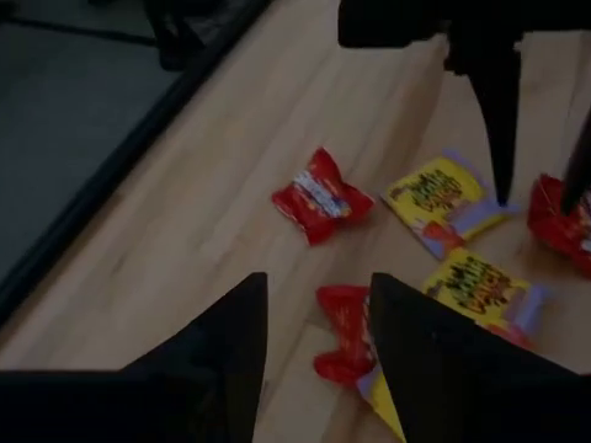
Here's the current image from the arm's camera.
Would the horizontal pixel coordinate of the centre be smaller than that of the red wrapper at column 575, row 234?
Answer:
yes
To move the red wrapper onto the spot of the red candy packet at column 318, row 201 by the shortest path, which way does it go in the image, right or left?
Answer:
left
